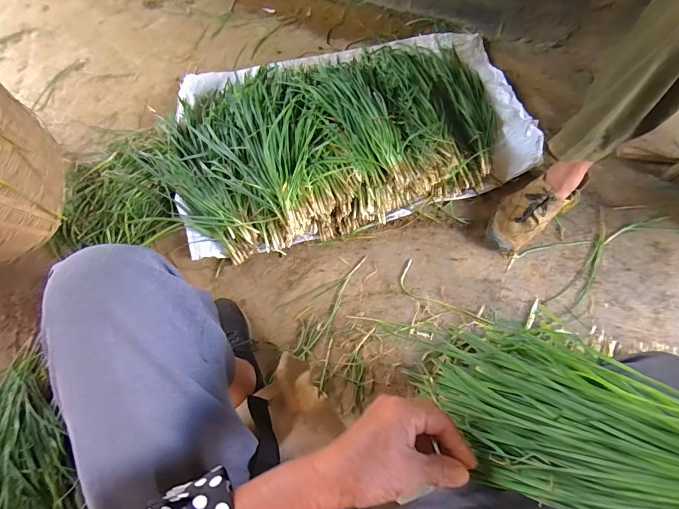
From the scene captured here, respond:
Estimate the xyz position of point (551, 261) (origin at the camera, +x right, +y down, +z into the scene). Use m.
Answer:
(0.478, 0.016, 0.811)

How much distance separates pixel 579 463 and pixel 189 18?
130.1 cm

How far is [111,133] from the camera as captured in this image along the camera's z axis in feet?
3.014

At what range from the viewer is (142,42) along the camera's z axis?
1.013 m

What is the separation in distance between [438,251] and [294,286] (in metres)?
0.336

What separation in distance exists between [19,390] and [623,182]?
1354mm

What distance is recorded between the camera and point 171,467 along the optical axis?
32.7 centimetres

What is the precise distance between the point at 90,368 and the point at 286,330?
48.0 cm

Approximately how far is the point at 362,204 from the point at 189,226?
389 millimetres

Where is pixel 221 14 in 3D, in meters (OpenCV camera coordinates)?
(-0.350, -0.714, 1.067)

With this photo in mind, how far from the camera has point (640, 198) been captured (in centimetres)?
86.1

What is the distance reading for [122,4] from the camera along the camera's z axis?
3.515 feet

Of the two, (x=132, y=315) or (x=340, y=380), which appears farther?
(x=340, y=380)

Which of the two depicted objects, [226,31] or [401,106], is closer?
[401,106]

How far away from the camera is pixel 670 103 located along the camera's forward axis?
54.1 centimetres

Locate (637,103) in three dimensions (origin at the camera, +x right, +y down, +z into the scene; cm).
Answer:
(45.0, -22.9, 54.3)

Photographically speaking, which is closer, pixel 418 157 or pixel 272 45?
pixel 418 157

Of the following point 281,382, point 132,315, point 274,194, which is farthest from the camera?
point 274,194

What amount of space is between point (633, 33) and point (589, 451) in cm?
60.0

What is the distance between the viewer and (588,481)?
0.836 ft

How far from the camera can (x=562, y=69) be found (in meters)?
1.004

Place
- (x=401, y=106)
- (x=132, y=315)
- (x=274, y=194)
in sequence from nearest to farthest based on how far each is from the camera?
(x=132, y=315) → (x=274, y=194) → (x=401, y=106)

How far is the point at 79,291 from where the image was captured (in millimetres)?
323
